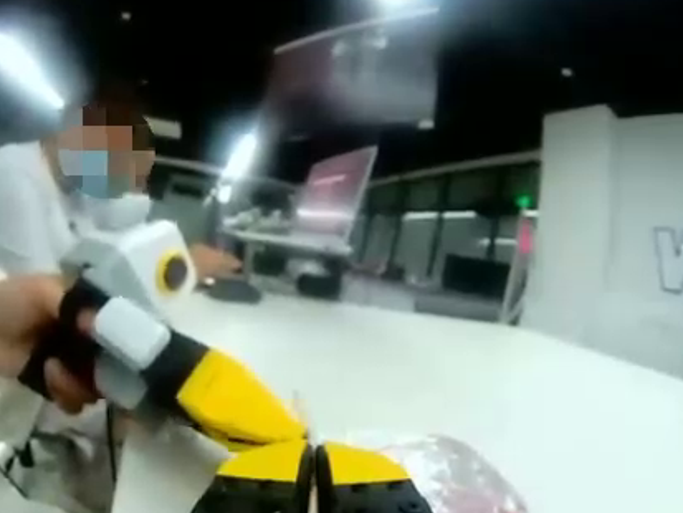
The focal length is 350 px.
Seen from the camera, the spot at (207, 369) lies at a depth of 13.3 centimetres.
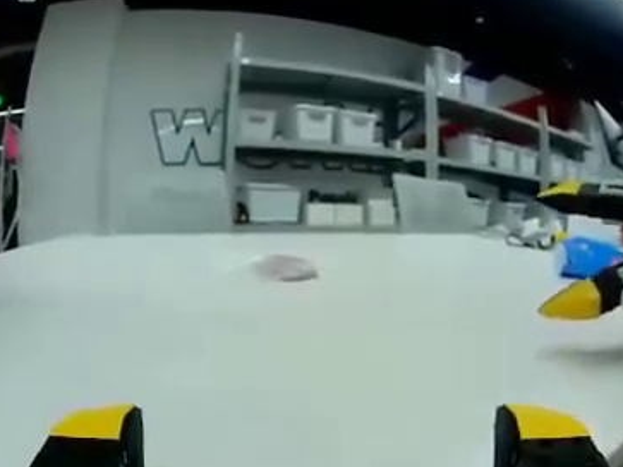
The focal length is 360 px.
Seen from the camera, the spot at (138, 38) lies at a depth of 245.7 centimetres.
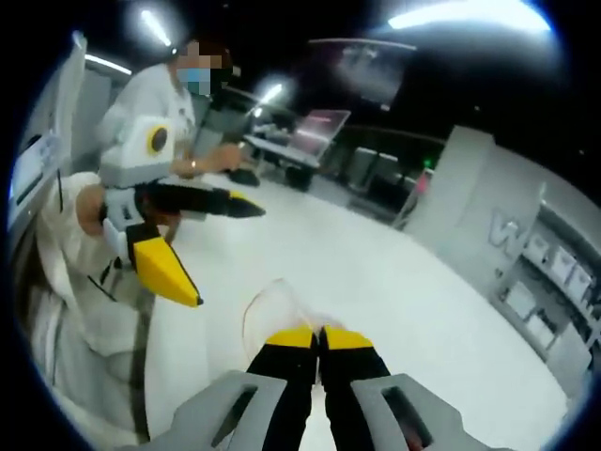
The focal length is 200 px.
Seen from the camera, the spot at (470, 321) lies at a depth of 35.4 centimetres.
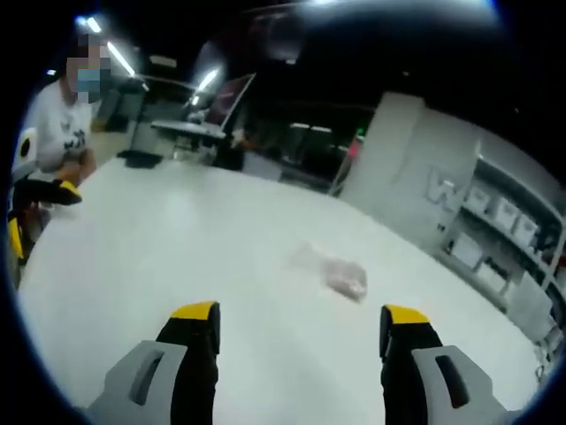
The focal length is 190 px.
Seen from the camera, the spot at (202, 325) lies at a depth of 6.8 centimetres.
